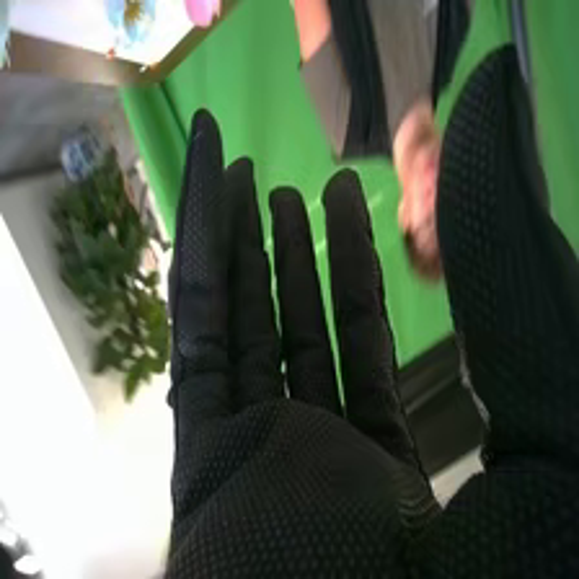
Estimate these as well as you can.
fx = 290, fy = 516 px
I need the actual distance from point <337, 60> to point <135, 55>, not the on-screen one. That's roughly 0.60 metres.
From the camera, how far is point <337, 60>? Somewhere near 0.78 metres.
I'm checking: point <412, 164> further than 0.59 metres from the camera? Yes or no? yes
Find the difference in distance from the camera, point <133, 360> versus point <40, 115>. 0.90 metres behind.
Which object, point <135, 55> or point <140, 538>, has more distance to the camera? Point <140, 538> is deeper.
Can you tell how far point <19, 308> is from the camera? I'd estimate 2.29 metres.
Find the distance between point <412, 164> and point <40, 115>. Around 2.05 metres, point to point.
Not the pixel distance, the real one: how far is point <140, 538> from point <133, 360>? 1.01 metres or so.
